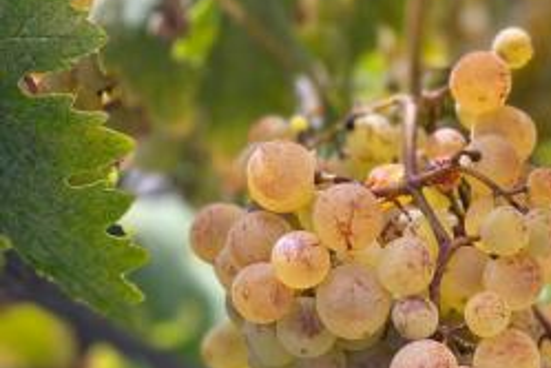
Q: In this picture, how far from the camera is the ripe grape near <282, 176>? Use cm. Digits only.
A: 45.4
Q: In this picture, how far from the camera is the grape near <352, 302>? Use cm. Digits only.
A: 44.7
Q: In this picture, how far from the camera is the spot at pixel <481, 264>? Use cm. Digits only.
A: 46.0
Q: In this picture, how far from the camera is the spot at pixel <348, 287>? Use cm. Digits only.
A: 44.9
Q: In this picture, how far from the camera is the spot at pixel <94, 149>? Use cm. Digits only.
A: 46.4
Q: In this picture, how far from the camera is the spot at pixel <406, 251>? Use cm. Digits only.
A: 44.2
